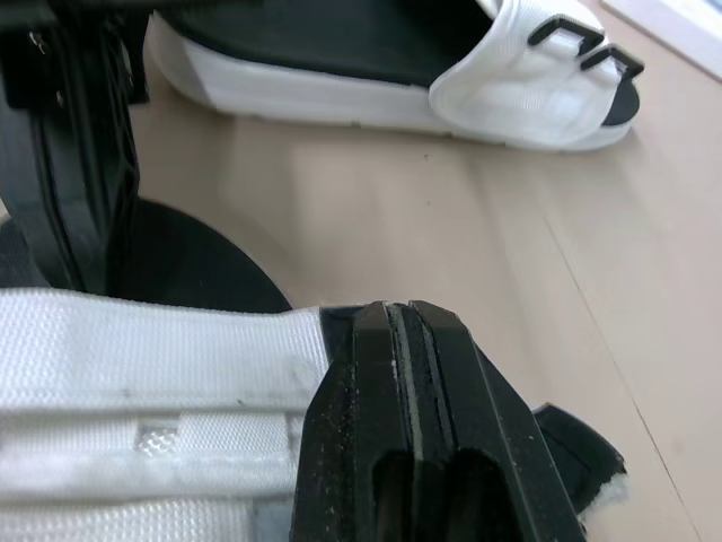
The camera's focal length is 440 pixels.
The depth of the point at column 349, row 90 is 19.5 cm.
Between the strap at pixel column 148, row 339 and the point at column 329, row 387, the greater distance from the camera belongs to the strap at pixel column 148, row 339.
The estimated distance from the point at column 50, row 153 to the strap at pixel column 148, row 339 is 5.5 cm.
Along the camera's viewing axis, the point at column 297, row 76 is 18.4 cm out.
